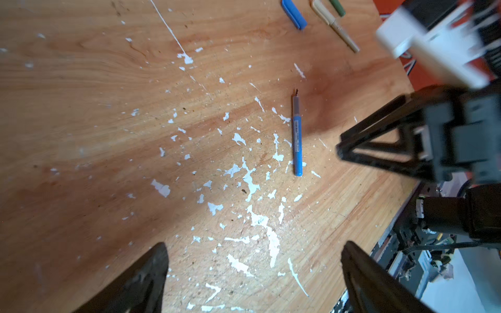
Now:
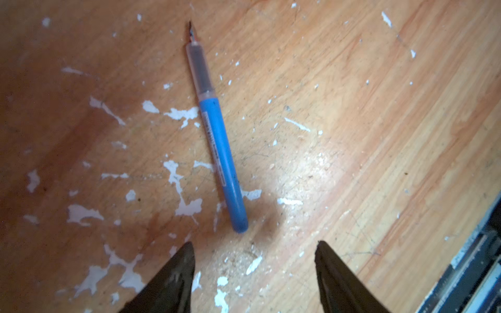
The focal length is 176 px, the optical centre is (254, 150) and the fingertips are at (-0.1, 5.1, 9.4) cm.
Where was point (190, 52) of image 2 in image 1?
[294, 98]
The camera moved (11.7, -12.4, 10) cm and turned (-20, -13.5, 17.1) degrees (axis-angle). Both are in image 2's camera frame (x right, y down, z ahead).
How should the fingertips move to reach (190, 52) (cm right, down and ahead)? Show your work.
Same point in image 1: (294, 98)
Lens distortion: small
With the camera's turn undone = (294, 98) rotated by (20, 13.5, -17.1) degrees = (321, -9)
Parallax in x = 321 − 190 = 131 px
Pixels from centre = 321 − 254 = 67 px
Depth = (focal length × move right − pixels from centre × move ahead) / parallax = (176 × 11.7 − 67 × 10) / 131 = (2059.2 − 670) / 131 = 1389.2 / 131 = 10.6 cm
Right of the camera ≈ -3.9 cm
Down from the camera ≈ -5.5 cm
From the fingertips = (right, down, depth) − fingertips = (-3.9, -5.5, 10.6) − (-0.1, 5.1, 9.4) = (-3.8, -10.6, 1.2) cm
Between the fingers? no
